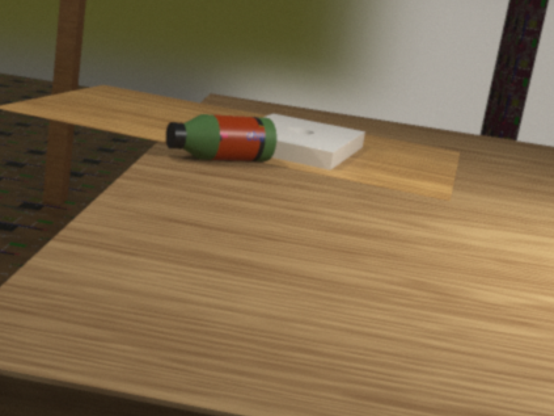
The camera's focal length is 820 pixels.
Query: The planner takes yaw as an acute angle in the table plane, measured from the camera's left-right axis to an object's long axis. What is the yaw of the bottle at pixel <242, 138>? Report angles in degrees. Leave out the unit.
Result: 28
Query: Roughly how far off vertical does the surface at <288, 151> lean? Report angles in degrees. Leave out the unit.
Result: 1
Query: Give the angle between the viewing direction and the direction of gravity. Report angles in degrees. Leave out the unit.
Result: 74
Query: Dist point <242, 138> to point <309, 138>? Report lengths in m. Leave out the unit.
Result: 0.138
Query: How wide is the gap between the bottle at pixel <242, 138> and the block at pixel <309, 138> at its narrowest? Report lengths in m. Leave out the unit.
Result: 0.010
